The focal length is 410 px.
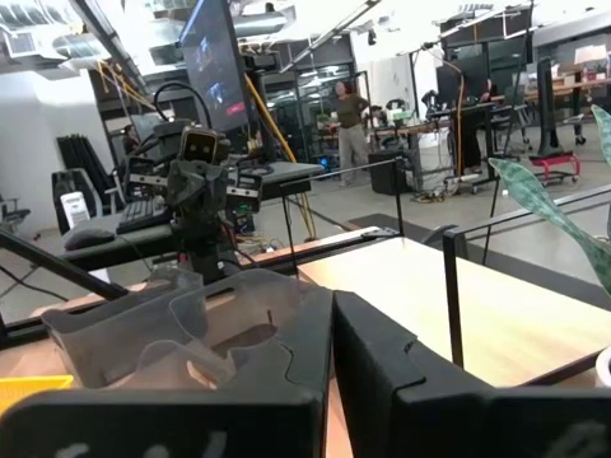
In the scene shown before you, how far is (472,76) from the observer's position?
362.5 cm

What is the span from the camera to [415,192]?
368.7 cm

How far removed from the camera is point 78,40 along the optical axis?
3.858 meters

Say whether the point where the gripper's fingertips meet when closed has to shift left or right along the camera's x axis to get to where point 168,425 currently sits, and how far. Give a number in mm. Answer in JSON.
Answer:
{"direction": "left", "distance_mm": 20}

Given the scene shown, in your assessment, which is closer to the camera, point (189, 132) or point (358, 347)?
point (358, 347)

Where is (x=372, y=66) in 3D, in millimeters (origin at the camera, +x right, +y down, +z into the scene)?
(746, -1819, 4651)

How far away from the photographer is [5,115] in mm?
4066

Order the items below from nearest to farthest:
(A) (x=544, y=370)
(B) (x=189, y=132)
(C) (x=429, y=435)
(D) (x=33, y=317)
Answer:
(C) (x=429, y=435) → (A) (x=544, y=370) → (B) (x=189, y=132) → (D) (x=33, y=317)

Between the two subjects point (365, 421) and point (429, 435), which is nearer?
point (429, 435)

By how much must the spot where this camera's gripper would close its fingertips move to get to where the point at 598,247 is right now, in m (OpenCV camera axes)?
(0.175, -0.007, 0.151)

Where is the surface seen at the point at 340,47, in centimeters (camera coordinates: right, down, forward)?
(38.9, -203.2, 463.9)

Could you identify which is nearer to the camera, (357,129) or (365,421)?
(365,421)

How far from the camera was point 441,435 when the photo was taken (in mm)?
46

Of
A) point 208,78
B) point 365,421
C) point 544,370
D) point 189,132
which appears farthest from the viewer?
point 208,78

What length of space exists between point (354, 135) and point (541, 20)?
2.224 meters

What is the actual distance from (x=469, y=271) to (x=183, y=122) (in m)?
0.459

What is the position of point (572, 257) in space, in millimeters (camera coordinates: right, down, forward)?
(1493, 161, 2332)

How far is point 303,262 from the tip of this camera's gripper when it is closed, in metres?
0.657

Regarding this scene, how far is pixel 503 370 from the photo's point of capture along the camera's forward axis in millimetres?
341

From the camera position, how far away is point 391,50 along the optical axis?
4618 millimetres

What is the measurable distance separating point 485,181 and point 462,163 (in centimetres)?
25.0

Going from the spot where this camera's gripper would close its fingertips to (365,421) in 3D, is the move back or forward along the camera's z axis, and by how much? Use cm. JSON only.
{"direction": "back", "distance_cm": 3.4}

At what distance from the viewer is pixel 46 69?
4.044m

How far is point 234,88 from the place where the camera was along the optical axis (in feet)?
3.414

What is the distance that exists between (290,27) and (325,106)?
901 millimetres

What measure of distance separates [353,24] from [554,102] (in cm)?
221.3
